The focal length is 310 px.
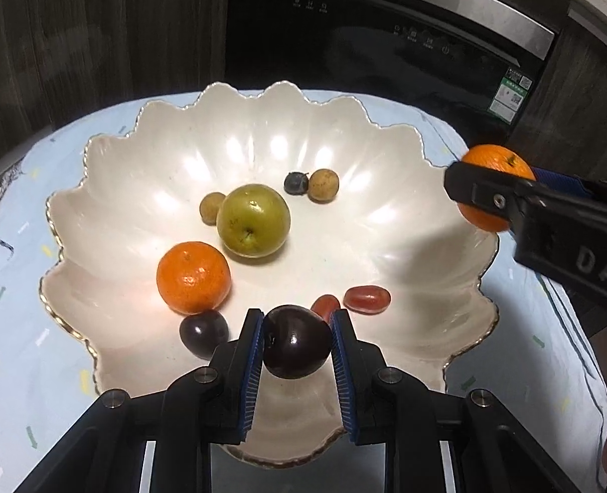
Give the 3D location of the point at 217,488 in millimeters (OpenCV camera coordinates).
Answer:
(-45, 131, 123)

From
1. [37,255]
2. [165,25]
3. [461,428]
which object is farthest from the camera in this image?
[165,25]

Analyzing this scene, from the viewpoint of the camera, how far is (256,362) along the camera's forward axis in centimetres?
9.3

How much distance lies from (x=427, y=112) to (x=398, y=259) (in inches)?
13.74

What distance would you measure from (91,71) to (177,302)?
19.15 inches

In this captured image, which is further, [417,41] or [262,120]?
[417,41]

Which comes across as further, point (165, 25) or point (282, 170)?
point (165, 25)

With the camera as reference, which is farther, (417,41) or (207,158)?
(417,41)

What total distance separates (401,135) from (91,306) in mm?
256

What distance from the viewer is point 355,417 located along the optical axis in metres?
0.068

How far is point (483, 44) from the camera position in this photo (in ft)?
1.046

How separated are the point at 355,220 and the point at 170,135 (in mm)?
169

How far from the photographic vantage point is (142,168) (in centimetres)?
20.8

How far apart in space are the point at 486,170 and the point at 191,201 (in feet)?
0.676

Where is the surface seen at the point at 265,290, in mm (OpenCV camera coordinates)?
(-25, 29, 198)

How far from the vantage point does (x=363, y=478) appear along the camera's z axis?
13.7cm

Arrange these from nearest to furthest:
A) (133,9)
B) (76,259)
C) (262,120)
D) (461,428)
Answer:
(461,428)
(76,259)
(262,120)
(133,9)

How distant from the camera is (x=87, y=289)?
13.4 centimetres

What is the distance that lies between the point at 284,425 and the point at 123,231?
0.160 metres

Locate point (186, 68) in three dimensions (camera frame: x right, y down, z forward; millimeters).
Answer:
(-252, -387, 555)

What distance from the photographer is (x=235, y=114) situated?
25.1cm

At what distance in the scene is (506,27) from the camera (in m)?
0.275

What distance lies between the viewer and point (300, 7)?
42.3 cm
